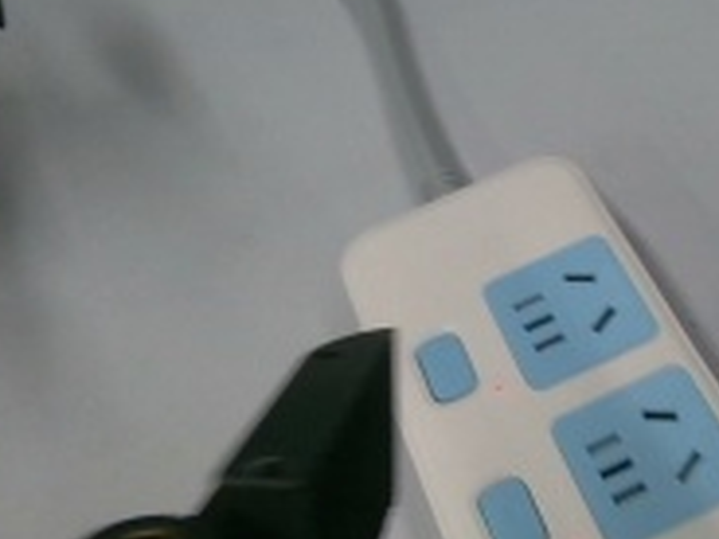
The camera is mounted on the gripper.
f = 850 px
(1) Please tell me the depth of the spot at x=21, y=83 as seen from the camera. Tell me briefly.
Solution: Somewhere near 36.9 centimeters.
(2) Estimate the distance from the camera to the spot at x=654, y=408. Tell me briefly.
Solution: That's 18.0 centimeters.
(3) Which one's further back, the spot at x=326, y=263 or the blue switch at pixel x=513, y=517? Tell me briefly.
Solution: The spot at x=326, y=263 is further away.
